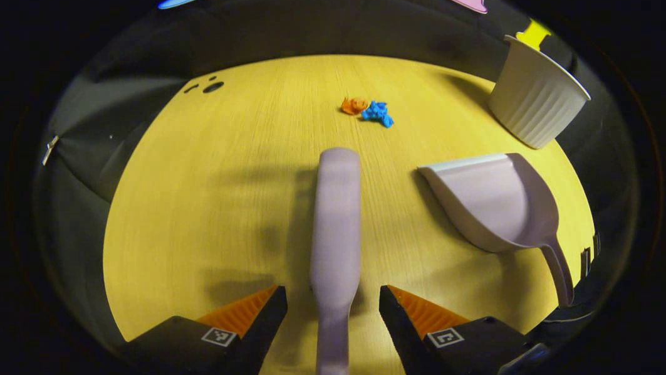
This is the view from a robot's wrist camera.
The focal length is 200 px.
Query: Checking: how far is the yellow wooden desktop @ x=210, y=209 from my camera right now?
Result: 19.3 cm
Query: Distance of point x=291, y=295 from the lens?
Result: 15.0 cm
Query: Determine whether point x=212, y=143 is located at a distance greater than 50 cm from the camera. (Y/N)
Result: N
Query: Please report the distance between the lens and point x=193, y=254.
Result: 16.5 cm
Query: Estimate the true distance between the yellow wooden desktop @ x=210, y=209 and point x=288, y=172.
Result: 10.1 cm
